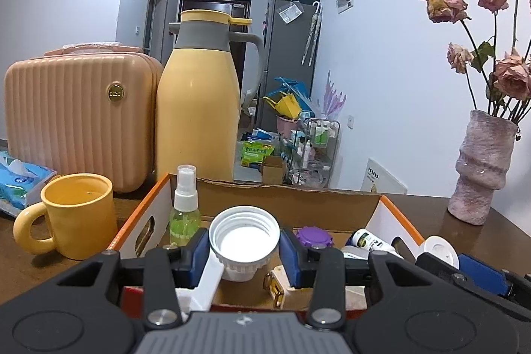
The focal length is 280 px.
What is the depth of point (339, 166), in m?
1.930
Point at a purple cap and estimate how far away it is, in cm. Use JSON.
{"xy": [313, 237], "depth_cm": 36.2}
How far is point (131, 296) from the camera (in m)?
0.170
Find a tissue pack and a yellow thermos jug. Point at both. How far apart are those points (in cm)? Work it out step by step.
Tissue pack: at (6, 180), depth ≈ 30.2 cm
Yellow thermos jug: at (198, 111), depth ≈ 40.3 cm
Offset across the image ≈ 30.1 cm
Depth offset = 40.3 - 30.2 = 10.1 cm
Total distance = √(offset across the image² + depth offset²) = √(30.1² + 10.1²) = 31.7 cm
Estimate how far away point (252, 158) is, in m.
2.702
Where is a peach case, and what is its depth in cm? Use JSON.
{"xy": [78, 118], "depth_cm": 38.6}
